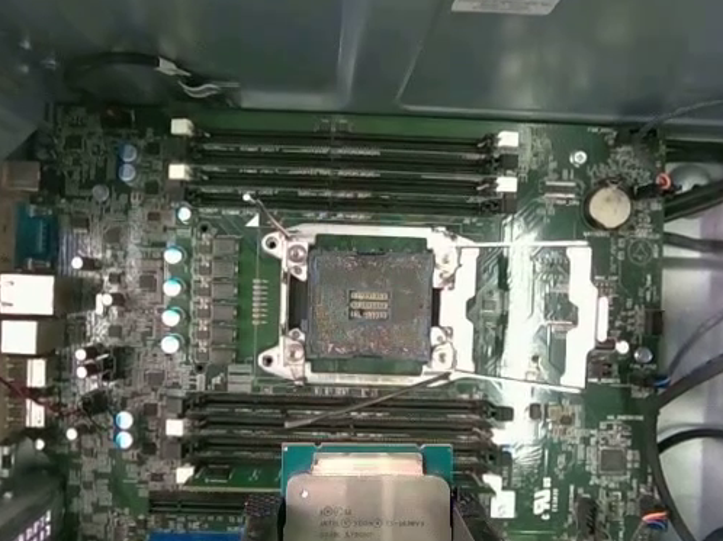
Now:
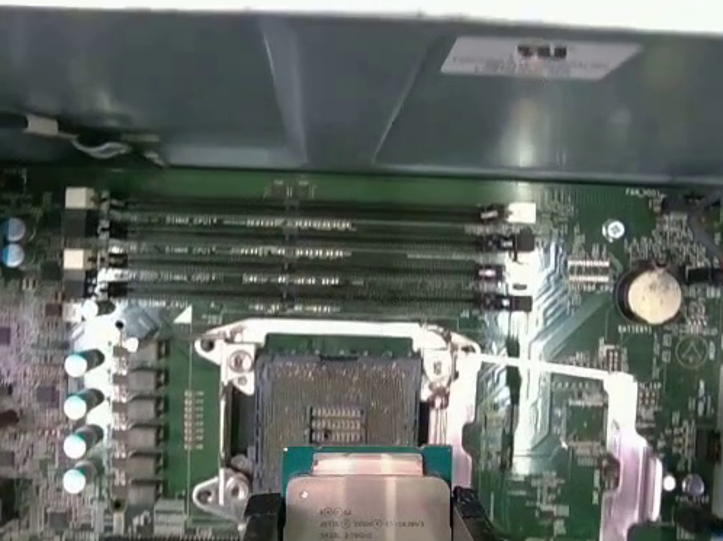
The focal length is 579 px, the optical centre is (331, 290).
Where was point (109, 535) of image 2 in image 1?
[193, 392]
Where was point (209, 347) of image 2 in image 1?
[272, 245]
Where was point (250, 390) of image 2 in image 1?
[304, 278]
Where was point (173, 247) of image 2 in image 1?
[246, 168]
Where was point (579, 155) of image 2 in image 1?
[551, 93]
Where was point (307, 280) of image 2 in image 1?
[346, 194]
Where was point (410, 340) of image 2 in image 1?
[424, 240]
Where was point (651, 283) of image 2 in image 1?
[607, 196]
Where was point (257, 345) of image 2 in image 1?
[309, 243]
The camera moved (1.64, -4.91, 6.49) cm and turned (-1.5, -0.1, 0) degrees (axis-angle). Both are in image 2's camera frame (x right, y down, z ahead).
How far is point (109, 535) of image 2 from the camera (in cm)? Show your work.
Same point in image 1: (193, 392)
Lens distortion: small
Without the rotation = (193, 392) rotated by (1.5, 0.1, 0) degrees = (195, 376)
Shift in y = 376 - 535 = -159 px
Pixels from centre = 376 - 290 = 86 px
Depth = (focal length × move down - pixels from centre × move ahead) / shift = (579 × (-4.91) - 86 × 6.49) / (-159) = (-2842.89 - 558.14) / (-159) = -3401.03 / (-159) = 21.4 cm
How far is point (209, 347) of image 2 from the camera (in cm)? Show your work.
Same point in image 1: (272, 245)
Lens distortion: small
Without the rotation = (272, 245) rotated by (1.5, 0.1, 0) degrees = (273, 230)
Shift in y = 230 - 347 = -117 px
Pixels from centre = 230 - 290 = -60 px
Depth = (focal length × move down - pixels from centre × move ahead) / shift = (579 × (-4.91) - (-60) × 6.49) / (-117) = (-2842.89 - (-389.4)) / (-117) = -2453.49 / (-117) = 21.0 cm
